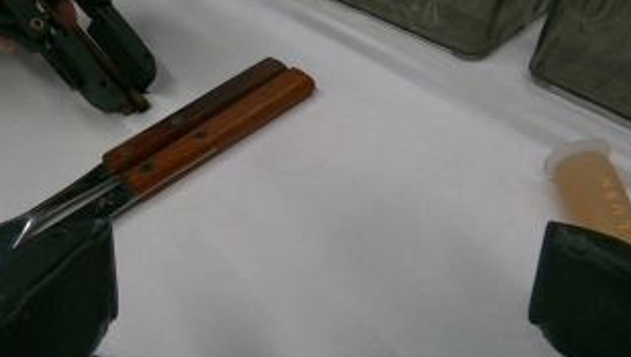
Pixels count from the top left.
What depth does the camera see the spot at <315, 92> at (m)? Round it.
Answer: Maybe 0.22 metres.
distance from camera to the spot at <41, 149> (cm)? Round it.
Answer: That's 21 centimetres.
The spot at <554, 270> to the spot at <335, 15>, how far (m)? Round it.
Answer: roughly 0.22 metres
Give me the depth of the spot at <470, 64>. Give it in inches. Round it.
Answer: 9 inches from the camera.
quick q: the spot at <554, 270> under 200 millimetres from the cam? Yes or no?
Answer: yes
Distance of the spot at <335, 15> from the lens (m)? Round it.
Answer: Looks like 0.27 metres.
